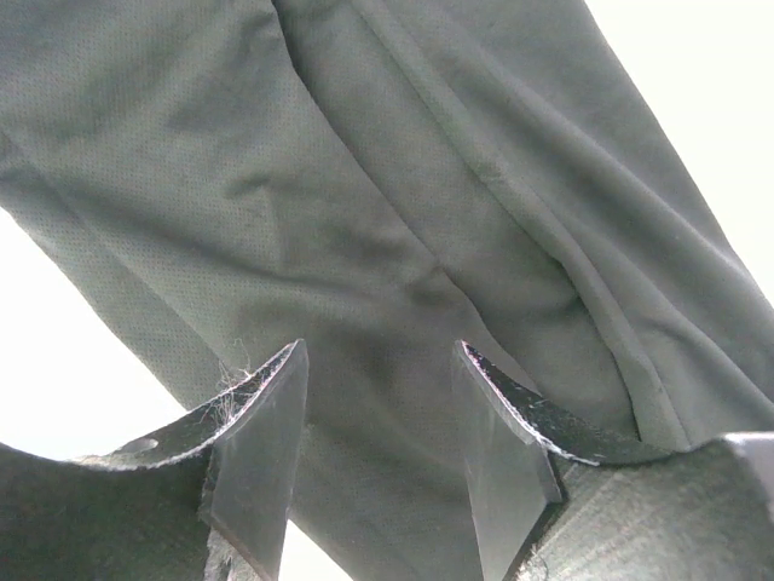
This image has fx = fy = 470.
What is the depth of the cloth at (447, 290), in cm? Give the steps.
Actual span ≈ 28.5 cm
Edges: (80, 290), (758, 290)
Span in the image = 758 − 80 = 678 px
Distance = focal length × actual span / span in the image = 470 × 28.5 / 678 = 19.8 cm
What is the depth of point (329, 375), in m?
0.18
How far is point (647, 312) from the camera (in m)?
0.21
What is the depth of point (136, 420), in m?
0.17
